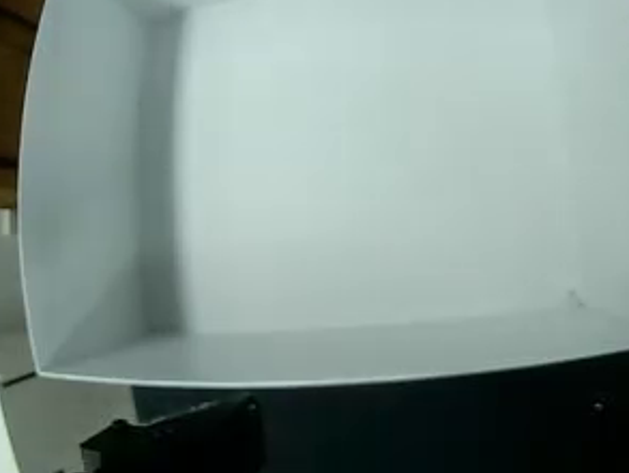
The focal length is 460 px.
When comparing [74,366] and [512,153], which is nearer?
[74,366]

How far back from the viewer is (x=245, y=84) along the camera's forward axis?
0.366 m

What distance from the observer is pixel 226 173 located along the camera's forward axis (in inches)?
14.53

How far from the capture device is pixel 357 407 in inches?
13.58

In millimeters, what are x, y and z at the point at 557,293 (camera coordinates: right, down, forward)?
(184, 44, 310)

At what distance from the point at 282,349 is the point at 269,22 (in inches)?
10.46

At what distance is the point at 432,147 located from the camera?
0.332 meters

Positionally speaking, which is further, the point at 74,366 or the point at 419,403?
the point at 419,403

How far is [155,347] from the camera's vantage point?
333mm

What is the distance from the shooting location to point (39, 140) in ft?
0.877

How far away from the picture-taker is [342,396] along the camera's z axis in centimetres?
34.8

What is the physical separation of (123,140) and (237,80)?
11.3 centimetres

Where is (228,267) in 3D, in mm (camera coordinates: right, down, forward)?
(-71, 25, 368)

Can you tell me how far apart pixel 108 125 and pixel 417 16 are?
0.887 ft

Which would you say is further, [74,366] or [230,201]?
[230,201]

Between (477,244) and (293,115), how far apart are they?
17.7 centimetres

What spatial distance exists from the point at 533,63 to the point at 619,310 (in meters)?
0.206

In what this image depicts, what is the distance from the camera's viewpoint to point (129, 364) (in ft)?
0.924

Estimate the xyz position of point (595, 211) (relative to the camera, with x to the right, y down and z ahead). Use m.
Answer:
(0.186, -0.018, 0.261)

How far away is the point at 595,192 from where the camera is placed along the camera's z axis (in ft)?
0.850

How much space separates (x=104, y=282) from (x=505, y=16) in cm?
38.8
